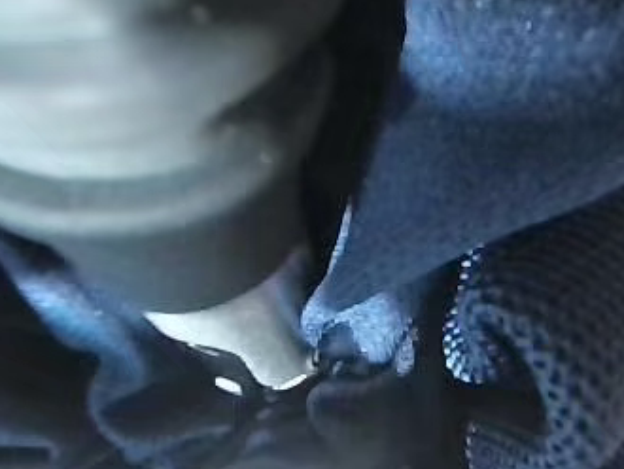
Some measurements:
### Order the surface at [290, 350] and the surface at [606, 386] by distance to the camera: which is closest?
The surface at [606, 386]

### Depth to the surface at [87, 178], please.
Approx. 6.7 centimetres

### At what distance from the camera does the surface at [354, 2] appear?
Approx. 6.4 centimetres

